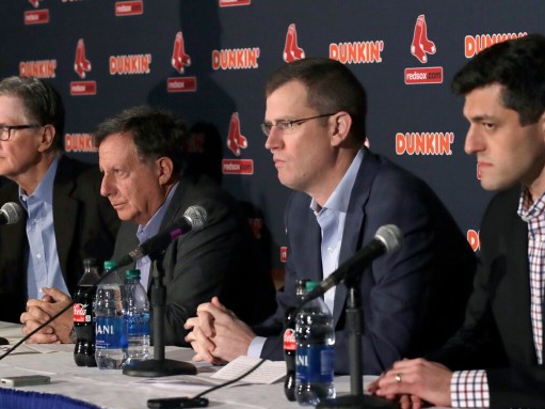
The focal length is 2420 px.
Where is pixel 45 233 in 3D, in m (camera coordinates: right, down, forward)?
(-0.90, 0.11, 9.65)

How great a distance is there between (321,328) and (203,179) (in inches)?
123

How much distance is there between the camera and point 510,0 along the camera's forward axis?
9000mm

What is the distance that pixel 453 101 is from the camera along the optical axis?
30.7 feet

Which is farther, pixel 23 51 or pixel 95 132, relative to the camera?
pixel 23 51

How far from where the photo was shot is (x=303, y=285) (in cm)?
529

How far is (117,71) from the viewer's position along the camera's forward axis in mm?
12376

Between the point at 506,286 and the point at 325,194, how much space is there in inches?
46.8

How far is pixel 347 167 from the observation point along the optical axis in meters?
6.99

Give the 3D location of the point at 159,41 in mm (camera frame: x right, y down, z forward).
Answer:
(-557, -805, 11952)

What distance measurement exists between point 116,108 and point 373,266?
6078mm

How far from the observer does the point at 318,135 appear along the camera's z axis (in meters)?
6.96

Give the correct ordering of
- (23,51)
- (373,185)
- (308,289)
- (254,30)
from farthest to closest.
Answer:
(23,51) → (254,30) → (373,185) → (308,289)

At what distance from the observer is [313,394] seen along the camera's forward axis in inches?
204

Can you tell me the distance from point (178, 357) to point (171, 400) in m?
1.65

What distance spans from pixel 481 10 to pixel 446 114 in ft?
1.53

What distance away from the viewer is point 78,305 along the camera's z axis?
663 cm

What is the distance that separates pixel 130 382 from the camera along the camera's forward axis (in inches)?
232

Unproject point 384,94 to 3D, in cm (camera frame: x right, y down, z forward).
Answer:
(46, -45, 988)

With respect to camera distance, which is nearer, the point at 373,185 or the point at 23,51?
the point at 373,185

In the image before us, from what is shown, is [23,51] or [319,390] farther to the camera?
[23,51]

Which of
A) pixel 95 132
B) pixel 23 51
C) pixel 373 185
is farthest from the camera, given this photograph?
pixel 23 51

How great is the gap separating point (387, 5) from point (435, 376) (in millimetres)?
4899
